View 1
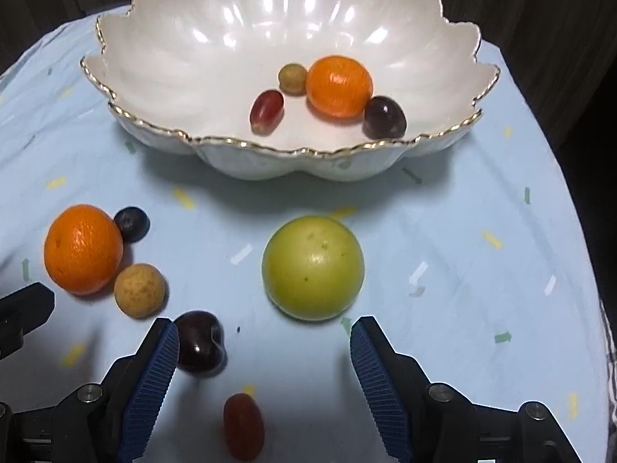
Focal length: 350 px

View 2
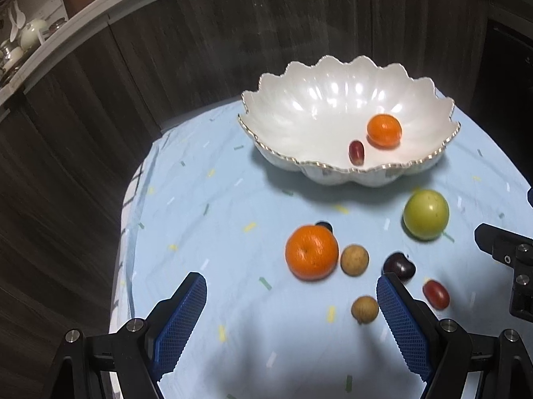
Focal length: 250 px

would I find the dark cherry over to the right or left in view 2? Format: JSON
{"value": "right"}

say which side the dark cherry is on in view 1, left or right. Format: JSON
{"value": "left"}

